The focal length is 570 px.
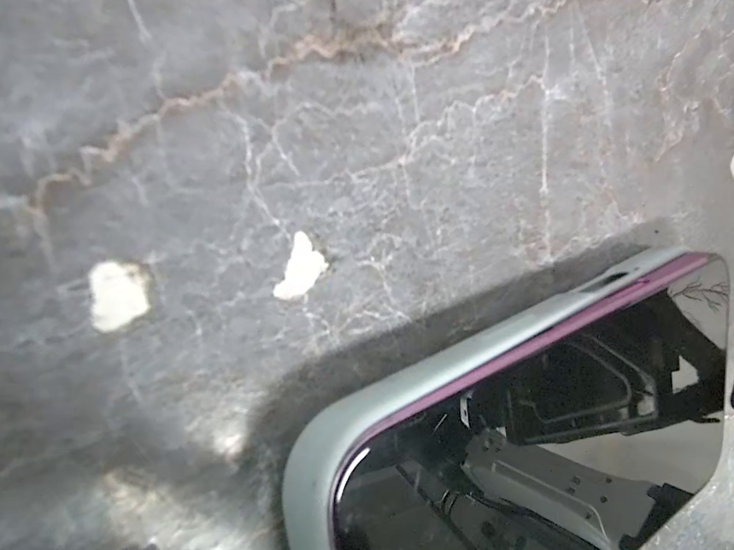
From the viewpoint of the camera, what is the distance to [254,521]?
95 mm

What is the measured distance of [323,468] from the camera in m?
0.090

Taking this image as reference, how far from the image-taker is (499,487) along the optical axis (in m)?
0.114

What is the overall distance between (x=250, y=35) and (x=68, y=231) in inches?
1.50

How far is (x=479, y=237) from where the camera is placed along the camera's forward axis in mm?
126

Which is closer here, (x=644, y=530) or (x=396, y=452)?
(x=396, y=452)

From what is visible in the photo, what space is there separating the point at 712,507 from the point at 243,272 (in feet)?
0.770

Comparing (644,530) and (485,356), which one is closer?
(485,356)

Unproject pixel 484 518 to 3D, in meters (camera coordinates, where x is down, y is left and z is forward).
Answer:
(0.046, -0.024, 0.112)

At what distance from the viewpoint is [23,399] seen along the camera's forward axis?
0.235ft

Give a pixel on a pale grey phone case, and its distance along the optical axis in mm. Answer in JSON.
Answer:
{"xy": [308, 518], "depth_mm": 90}

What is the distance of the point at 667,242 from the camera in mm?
184

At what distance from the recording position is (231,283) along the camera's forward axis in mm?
89

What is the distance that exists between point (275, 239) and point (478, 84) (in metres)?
0.056

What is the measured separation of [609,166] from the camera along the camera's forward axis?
0.516 ft

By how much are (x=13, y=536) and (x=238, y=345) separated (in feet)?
0.124

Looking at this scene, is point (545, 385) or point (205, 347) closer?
point (205, 347)

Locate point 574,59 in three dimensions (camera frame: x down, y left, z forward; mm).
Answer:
(-48, -50, 142)
